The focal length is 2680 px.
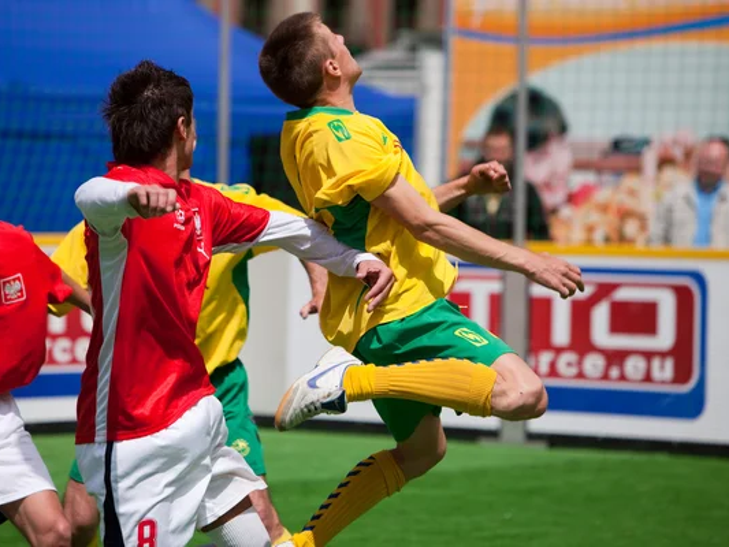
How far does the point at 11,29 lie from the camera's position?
82.6 feet

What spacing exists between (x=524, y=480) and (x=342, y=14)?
2268 inches

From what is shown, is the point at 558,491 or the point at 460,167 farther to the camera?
the point at 460,167

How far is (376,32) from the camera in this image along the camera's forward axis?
6438 centimetres

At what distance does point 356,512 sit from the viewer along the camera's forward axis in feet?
33.9

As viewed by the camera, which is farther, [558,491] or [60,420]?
[60,420]

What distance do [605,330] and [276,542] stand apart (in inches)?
313

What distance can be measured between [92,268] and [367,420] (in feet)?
35.3

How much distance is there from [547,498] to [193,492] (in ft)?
23.0

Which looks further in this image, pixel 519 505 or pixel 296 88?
pixel 519 505

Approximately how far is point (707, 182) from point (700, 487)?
5.67 meters

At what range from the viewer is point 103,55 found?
86.9 feet

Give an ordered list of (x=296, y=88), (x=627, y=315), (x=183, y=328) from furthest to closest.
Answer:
1. (x=627, y=315)
2. (x=296, y=88)
3. (x=183, y=328)

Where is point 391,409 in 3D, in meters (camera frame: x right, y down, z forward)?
(0.10, 0.52, 10.27)

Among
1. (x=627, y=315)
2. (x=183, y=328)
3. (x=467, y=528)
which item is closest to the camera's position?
(x=183, y=328)

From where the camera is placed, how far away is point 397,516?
1359cm

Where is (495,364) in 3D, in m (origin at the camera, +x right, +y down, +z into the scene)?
(0.46, 0.32, 9.31)

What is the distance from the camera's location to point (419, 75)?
105ft

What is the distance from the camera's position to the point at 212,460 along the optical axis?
316 inches

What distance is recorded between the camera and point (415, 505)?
14150 millimetres

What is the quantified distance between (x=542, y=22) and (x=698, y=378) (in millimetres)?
10981

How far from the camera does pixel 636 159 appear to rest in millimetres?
22775

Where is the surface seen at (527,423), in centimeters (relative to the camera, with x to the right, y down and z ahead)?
(111, 102, 1818)
